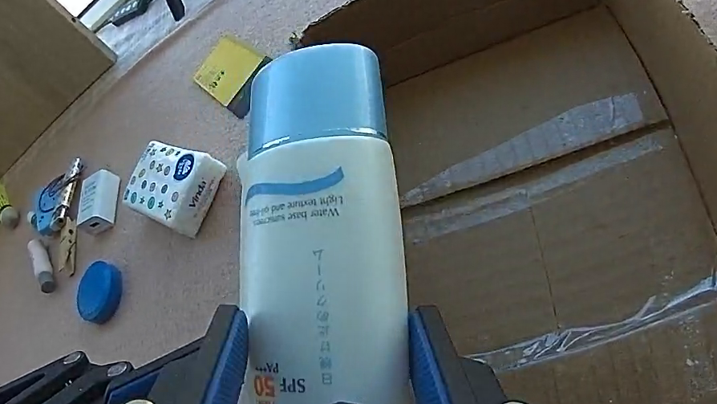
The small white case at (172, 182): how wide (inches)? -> 2.0 in
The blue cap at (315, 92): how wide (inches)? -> 1.5 in
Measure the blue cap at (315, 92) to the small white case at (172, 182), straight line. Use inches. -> 8.3 in
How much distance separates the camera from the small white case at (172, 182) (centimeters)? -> 31.5 cm
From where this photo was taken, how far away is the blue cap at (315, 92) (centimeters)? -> 13.0 cm
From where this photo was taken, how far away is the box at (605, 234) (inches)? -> 7.1 in
